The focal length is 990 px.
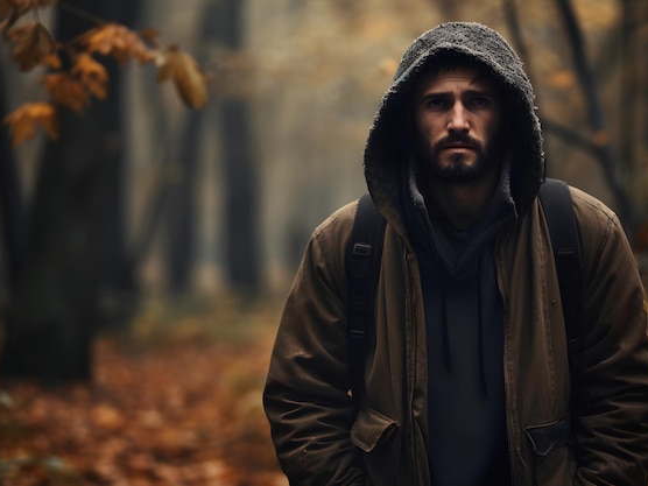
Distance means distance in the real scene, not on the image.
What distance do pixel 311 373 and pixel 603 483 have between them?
0.96 metres

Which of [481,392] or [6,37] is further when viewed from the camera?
[6,37]

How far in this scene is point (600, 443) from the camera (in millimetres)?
2982

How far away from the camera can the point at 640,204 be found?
10.5 m

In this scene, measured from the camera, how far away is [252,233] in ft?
83.4

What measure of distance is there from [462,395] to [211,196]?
147ft

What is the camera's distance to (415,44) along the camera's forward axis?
3176 millimetres

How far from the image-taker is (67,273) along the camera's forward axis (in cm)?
1064

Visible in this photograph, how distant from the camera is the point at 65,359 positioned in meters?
10.6

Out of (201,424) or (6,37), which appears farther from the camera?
(201,424)

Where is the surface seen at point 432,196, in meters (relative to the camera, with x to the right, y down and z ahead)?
(0.35, -0.15, 3.19)

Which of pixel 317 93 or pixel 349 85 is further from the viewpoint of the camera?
pixel 317 93

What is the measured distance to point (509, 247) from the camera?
306cm

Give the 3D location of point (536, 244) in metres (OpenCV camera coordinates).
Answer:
(0.65, 0.00, 3.03)

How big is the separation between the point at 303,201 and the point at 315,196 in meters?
2.96

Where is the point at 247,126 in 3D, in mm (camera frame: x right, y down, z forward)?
(-1932, -2951, 25027)

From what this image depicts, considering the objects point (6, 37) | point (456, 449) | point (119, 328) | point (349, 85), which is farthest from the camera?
point (349, 85)

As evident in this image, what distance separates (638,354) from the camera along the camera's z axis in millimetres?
2982

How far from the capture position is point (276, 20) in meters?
32.8

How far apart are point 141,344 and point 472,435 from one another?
14.1m

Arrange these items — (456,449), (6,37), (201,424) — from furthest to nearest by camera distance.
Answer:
(201,424) > (6,37) > (456,449)

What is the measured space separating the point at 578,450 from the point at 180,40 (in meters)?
21.4

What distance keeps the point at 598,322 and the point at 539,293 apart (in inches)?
8.8
